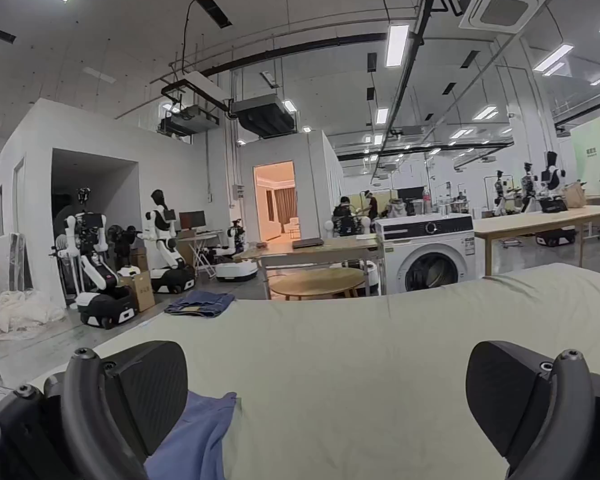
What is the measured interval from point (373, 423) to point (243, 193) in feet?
22.25

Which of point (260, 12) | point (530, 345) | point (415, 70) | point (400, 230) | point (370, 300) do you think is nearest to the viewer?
point (530, 345)

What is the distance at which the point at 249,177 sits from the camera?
6720 millimetres

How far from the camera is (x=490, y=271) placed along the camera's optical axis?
134.8 cm

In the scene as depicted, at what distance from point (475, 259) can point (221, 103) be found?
5903mm

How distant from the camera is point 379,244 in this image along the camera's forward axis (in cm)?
154.6

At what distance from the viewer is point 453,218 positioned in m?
1.35

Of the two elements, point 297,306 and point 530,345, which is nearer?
point 530,345

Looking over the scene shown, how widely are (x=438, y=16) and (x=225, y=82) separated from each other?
5.48 metres

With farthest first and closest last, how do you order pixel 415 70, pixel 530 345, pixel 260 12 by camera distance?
1. pixel 415 70
2. pixel 260 12
3. pixel 530 345

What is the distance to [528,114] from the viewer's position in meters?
4.14

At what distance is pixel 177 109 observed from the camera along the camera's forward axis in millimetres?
5012

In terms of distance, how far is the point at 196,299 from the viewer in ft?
3.72

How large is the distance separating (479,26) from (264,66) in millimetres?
5796

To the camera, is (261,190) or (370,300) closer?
(370,300)

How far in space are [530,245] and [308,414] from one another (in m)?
4.85

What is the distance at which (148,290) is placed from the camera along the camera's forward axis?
9.500ft

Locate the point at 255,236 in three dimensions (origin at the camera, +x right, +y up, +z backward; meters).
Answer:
(-1.211, 0.089, -6.879)

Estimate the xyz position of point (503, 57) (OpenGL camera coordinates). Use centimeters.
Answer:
(529.0, 476.1, -408.2)

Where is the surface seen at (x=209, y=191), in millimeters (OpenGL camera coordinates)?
(-2321, 1199, -6213)

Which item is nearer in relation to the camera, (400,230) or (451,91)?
(400,230)

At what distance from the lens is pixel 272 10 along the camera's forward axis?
3.84 meters

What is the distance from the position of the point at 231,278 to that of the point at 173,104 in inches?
153.33
